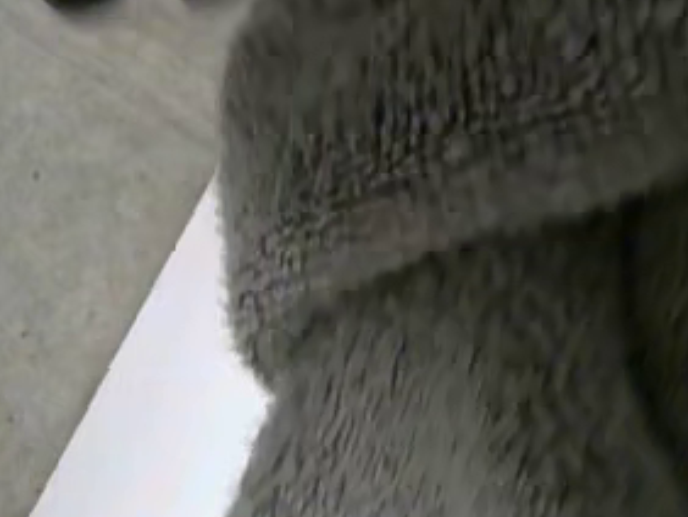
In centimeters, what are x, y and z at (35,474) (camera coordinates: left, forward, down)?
(16.5, 54.8, 11.5)

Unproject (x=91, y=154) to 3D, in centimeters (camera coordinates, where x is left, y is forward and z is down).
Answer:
(14.3, 56.3, -6.0)

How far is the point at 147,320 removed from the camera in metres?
0.558

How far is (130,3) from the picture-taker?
574 mm

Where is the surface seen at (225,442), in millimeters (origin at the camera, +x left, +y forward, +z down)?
(48, 412, 76)

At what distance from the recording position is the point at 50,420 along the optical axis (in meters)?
0.553

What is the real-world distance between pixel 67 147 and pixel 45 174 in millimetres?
19

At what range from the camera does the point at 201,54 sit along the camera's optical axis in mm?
595

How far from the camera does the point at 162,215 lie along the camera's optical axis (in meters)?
0.583

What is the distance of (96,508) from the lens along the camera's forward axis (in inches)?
19.05

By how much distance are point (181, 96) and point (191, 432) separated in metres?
0.231

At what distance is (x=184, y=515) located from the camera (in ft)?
1.344

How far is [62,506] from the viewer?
1.696 feet

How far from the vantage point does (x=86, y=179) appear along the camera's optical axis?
56.2 centimetres
